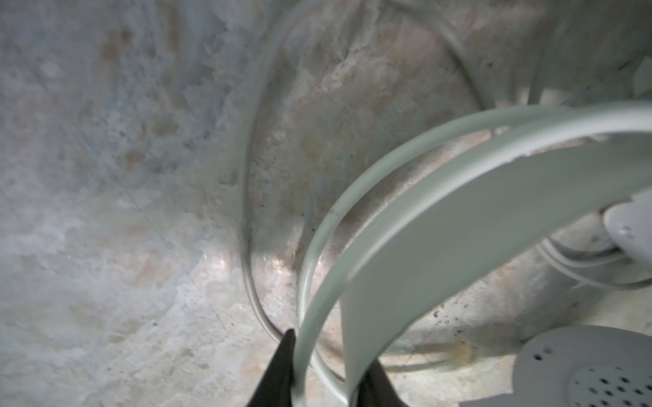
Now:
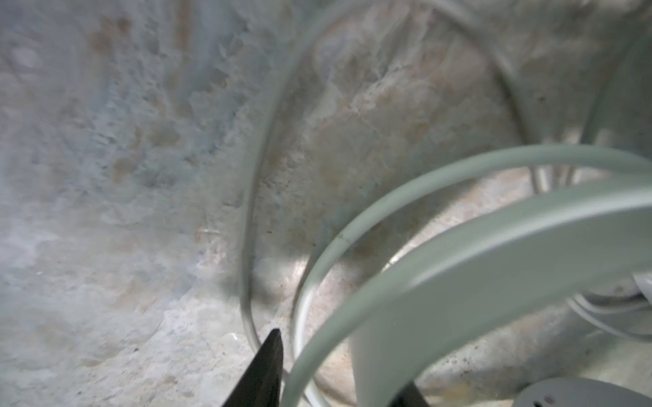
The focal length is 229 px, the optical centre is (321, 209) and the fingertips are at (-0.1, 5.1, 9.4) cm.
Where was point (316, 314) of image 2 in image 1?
[313, 281]
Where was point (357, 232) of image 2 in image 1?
[347, 204]
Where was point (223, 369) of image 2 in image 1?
[233, 340]
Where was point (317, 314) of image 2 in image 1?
[313, 281]
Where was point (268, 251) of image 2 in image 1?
[263, 223]
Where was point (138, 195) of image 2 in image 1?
[147, 180]
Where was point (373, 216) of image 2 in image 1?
[359, 188]
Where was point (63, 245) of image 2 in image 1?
[88, 230]
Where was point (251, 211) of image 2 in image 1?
[246, 187]
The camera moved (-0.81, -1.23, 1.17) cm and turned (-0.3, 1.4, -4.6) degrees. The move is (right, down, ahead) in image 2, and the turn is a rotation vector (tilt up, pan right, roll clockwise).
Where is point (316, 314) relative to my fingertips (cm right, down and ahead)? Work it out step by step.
Match in image 1: (313, 281)
Lens distortion: small
Without the rotation = (313, 281) rotated by (0.3, -1.4, 4.6) degrees = (302, 279)
Disparity in y = 279 - 314 = -35 px
Pixels from centre = 279 - 209 = 70 px
Depth = (focal length * move down - pixels from centre * move ahead) / disparity = (229 * (-1.23) - 70 * 1.17) / (-35) = (-281.67 - 81.9) / (-35) = -363.57 / (-35) = 10.4 cm
Right of the camera ~ -0.2 cm
Down from the camera ~ 4.5 cm
From the fingertips = (right, down, depth) - fingertips = (-0.2, 4.5, 10.4) - (-0.1, 5.1, 9.4) = (-0.1, -0.6, 1.0) cm
Between the fingers? maybe
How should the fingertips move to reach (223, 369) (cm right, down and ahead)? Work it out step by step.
Match in image 1: (233, 340)
Lens distortion: small
Without the rotation = (233, 340) rotated by (0.3, -1.4, 4.6) degrees = (216, 332)
Disparity in y = 332 - 369 = -37 px
Pixels from centre = 332 - 209 = 123 px
Depth = (focal length * move down - pixels from centre * move ahead) / disparity = (229 * (-1.23) - 123 * 1.17) / (-37) = (-281.67 - 143.91) / (-37) = -425.58 / (-37) = 11.5 cm
Right of the camera ~ -4.9 cm
Down from the camera ~ 7.6 cm
From the fingertips = (right, down, depth) - fingertips = (-4.9, 7.6, 11.5) - (-0.1, 5.1, 9.4) = (-4.8, 2.5, 2.1) cm
Between the fingers? no
